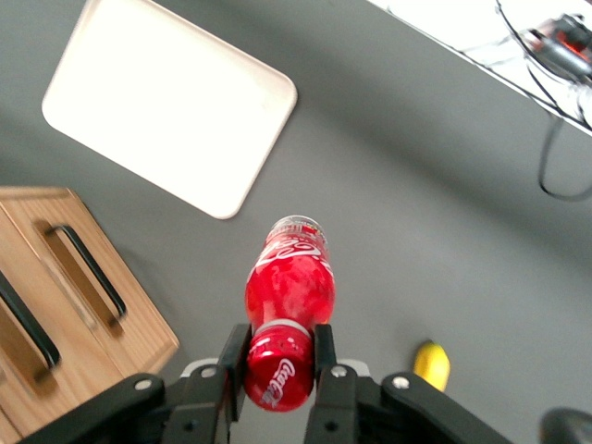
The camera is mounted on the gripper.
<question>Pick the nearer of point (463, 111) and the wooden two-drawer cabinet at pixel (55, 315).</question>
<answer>Closer: the wooden two-drawer cabinet at pixel (55, 315)</answer>
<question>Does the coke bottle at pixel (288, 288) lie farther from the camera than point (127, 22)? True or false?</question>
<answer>false</answer>
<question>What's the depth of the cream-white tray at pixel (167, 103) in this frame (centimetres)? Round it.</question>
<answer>61 cm from the camera.</answer>
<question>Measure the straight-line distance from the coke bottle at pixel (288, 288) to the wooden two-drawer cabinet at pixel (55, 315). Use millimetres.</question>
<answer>roughly 421 mm</answer>
